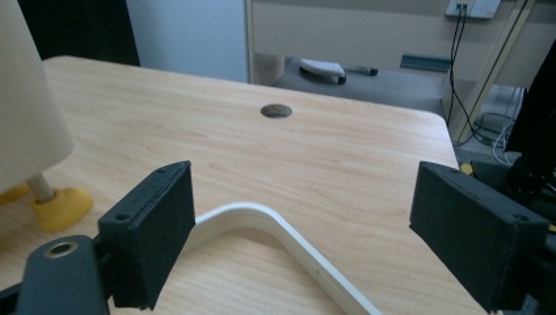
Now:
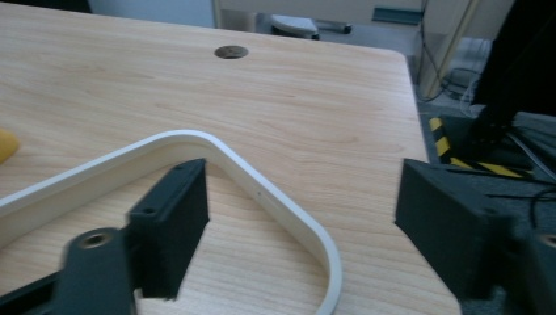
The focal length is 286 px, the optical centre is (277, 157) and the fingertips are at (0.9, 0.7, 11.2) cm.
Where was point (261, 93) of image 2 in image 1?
[308, 157]
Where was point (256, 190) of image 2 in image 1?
[315, 269]
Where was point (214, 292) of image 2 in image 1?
out of view
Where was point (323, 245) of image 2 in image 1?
out of view
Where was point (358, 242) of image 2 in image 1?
out of view
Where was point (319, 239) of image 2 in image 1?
out of view
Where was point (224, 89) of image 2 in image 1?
[273, 152]
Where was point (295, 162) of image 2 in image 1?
[346, 234]
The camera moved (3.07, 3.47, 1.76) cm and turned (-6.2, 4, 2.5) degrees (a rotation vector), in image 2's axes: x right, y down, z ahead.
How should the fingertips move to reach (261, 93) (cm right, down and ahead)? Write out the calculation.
Match in image 1: (308, 157)
Lens distortion: small
With the camera's turn undone = (308, 157) rotated by (6.2, -4, -2.5) degrees = (287, 125)
Shift in y = 125 - 93 = 32 px
Pixels from centre = 125 - 157 = -32 px
Depth = (focal length · move down - pixels from centre · move ahead) / shift = (286 · 3.47 - (-32) · 1.76) / 32 = (992.42 - (-56.32)) / 32 = 1048.74 / 32 = 32.8 cm
Right of the camera = (x - centre x) · depth / focal length = (261 - 277) · 32.8 / 286 = -1.8 cm
Down from the camera = (y - centre y) · depth / focal length = (93 - 157) · 32.8 / 286 = -7.3 cm
Offset = (right, down, depth) - fingertips = (-1.8, -7.3, 32.8) - (0.9, 0.7, 11.2) = (-2.7, -8.0, 21.6) cm
Between the fingers? no
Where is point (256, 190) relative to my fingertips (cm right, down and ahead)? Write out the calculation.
Match in image 1: (315, 269)
Lens distortion: small
With the camera's turn undone = (315, 269) rotated by (6.2, -4, -2.5) degrees = (298, 233)
Shift in y = 233 - 190 = 43 px
Pixels from centre = 233 - 157 = 76 px
Depth = (focal length · move down - pixels from centre · move ahead) / shift = (286 · 3.47 - 76 · 1.76) / 43 = (992.42 - 133.76) / 43 = 858.66 / 43 = 20.0 cm
Right of the camera = (x - centre x) · depth / focal length = (256 - 277) · 20.0 / 286 = -1.5 cm
Down from the camera = (y - centre y) · depth / focal length = (190 - 157) · 20.0 / 286 = 2.3 cm
Offset = (right, down, depth) - fingertips = (-1.5, 2.3, 20.0) - (0.9, 0.7, 11.2) = (-2.4, 1.6, 8.8) cm
Between the fingers? no
